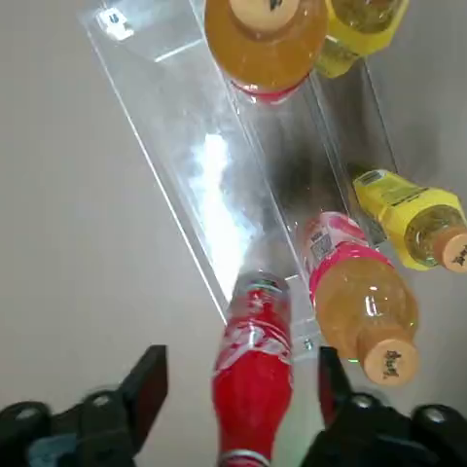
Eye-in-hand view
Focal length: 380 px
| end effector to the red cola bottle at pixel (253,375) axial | 4.6 centimeters |
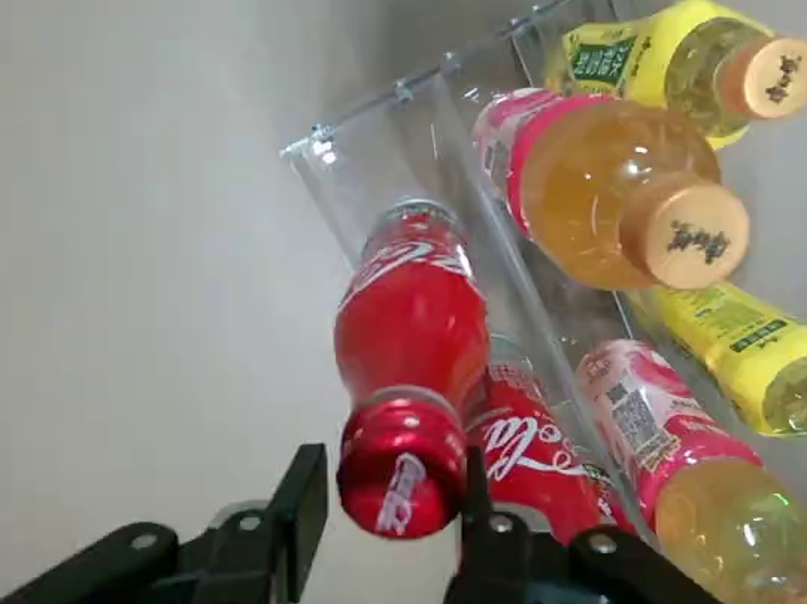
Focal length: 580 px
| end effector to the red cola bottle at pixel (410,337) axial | 1.5 centimeters |
